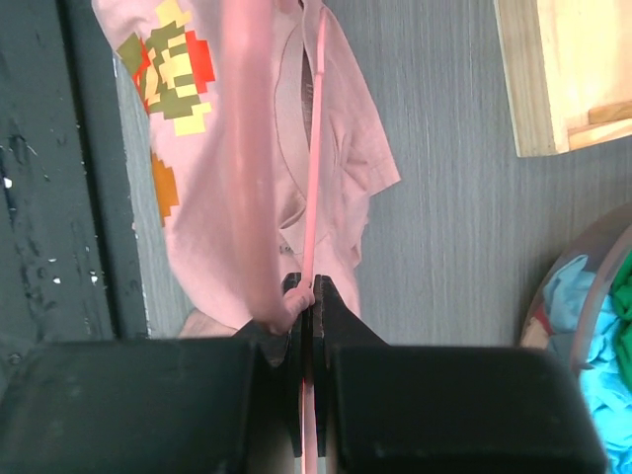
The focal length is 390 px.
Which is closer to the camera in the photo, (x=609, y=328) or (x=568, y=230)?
(x=609, y=328)

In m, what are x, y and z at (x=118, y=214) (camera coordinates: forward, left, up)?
(0.337, 0.174, 0.019)

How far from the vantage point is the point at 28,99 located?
30.1 cm

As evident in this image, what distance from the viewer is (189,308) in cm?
35.5

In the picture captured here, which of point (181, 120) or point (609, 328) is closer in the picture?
point (181, 120)

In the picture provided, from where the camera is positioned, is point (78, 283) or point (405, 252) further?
point (405, 252)

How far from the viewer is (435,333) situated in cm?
42.0

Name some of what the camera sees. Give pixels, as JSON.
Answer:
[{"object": "thin pink hanger", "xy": [314, 178]}]

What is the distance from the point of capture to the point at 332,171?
0.978ft

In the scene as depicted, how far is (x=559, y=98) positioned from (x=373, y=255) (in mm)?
227

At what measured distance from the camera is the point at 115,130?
32.5cm

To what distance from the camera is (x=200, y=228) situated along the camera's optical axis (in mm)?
296

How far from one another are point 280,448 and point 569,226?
0.48 metres

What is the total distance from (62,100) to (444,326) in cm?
41.8

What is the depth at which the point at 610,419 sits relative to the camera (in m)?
0.39

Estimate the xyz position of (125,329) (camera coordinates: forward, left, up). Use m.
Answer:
(0.349, 0.174, -0.084)

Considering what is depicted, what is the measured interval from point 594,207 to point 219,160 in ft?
1.41

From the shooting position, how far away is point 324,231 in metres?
0.28
